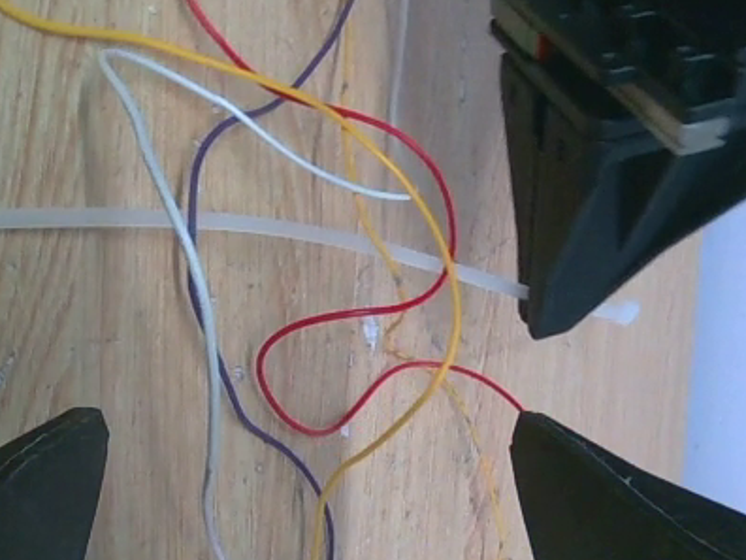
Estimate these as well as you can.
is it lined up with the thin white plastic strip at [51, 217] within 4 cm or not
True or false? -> false
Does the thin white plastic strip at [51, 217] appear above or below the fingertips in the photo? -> above
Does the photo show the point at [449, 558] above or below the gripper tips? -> below
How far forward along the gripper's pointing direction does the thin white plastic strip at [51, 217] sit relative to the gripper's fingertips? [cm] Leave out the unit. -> 4.1
